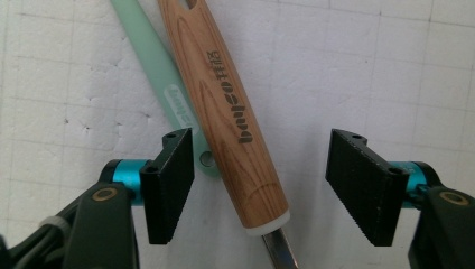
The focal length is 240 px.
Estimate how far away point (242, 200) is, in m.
0.09
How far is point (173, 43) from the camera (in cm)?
9.9
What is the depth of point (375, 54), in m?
0.11
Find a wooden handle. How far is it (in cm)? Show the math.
Position in the image: (220, 101)
Edges: (199, 117), (247, 98)
Apparent span = sqrt((247 - 199)**2 + (117 - 98)**2) = 52 px
Actual span ~ 2.1 cm
Distance = focal length * actual span / apparent span = 240 * 2.1 / 52 = 9.7 cm
